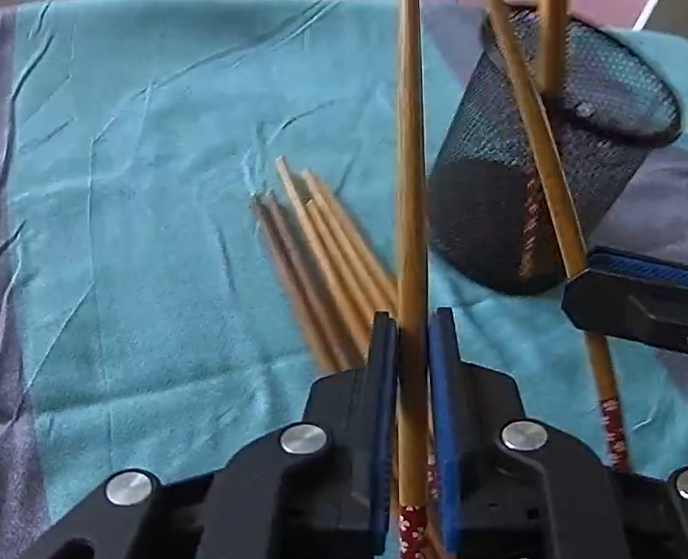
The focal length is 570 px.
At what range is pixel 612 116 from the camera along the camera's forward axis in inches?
8.12

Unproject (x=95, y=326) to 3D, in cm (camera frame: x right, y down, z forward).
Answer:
(-8.4, 1.8, 18.0)

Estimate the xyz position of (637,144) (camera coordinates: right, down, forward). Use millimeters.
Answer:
(94, -41, 160)

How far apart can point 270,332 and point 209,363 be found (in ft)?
0.08

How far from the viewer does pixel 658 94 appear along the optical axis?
0.623 feet

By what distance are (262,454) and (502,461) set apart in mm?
34

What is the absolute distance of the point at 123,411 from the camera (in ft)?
0.55

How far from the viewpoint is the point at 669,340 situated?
119 mm

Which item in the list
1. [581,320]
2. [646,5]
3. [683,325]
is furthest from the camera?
[646,5]

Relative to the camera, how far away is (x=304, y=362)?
0.19m

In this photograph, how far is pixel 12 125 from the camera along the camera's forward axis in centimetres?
21.6

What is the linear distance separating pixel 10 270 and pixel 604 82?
246mm

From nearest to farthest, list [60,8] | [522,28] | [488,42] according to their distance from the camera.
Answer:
1. [488,42]
2. [522,28]
3. [60,8]

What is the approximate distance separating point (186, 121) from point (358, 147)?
0.08 m

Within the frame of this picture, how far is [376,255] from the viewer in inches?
8.84

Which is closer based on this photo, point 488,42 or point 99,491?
point 99,491

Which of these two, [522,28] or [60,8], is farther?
[60,8]

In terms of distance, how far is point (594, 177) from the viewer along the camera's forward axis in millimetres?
177

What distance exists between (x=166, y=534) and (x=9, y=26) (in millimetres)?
278

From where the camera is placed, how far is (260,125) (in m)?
0.26

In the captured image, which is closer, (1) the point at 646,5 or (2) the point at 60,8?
(2) the point at 60,8

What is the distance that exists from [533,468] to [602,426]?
0.15 m

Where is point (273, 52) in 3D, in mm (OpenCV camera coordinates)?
(-40, -121, 287)
